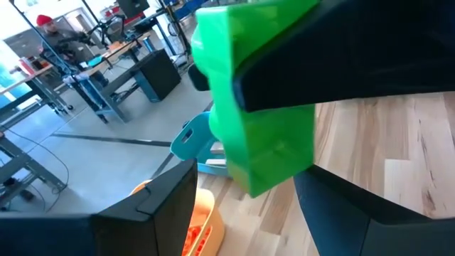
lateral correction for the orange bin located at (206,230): Left
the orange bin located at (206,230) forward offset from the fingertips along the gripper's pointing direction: 173 mm
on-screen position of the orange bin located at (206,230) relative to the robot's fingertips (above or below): Below
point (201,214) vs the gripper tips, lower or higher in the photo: Lower
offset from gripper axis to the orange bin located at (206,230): 44 mm left; 201 mm down
